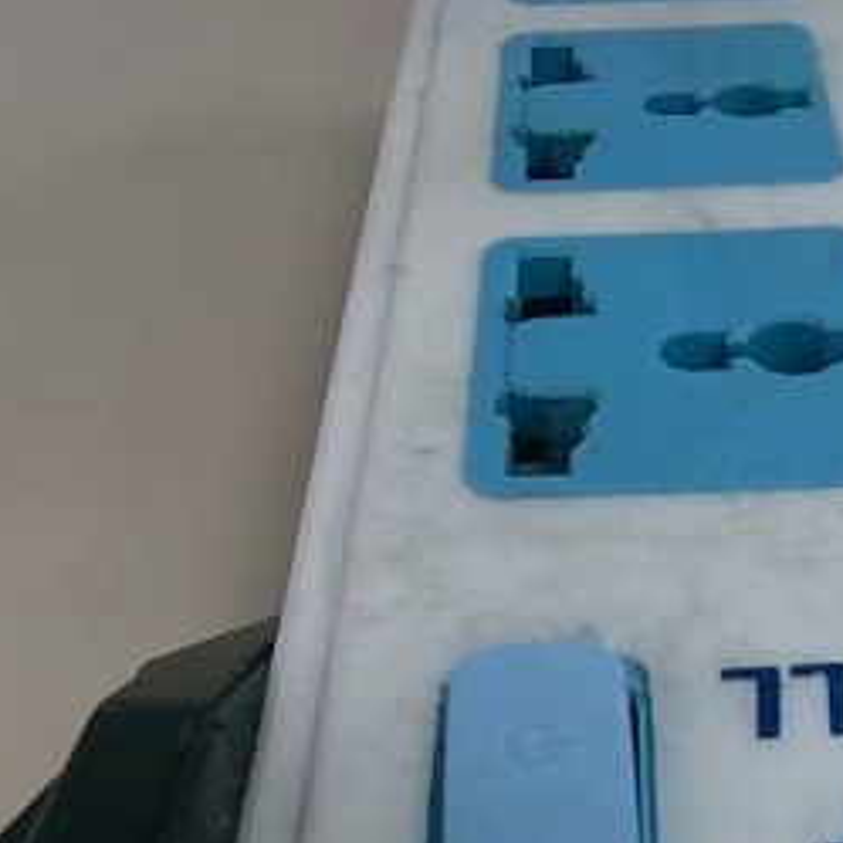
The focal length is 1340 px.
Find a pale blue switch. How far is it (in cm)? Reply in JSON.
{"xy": [539, 793], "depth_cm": 7.1}
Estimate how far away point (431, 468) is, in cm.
9.4
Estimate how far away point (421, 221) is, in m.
0.118
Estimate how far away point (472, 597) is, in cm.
8.5
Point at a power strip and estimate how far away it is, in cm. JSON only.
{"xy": [712, 529], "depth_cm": 8.8}
